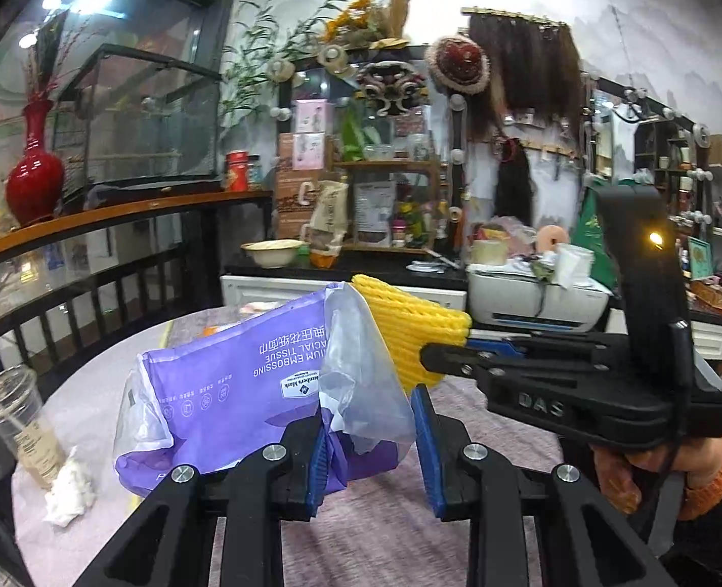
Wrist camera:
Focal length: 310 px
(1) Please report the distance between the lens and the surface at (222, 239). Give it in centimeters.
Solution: 146.3
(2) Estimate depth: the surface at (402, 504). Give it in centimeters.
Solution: 22.9
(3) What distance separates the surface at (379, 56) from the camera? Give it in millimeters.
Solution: 876
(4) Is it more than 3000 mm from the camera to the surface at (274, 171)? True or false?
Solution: false
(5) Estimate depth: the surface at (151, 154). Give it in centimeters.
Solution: 98.0
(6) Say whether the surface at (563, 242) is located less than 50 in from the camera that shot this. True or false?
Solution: true
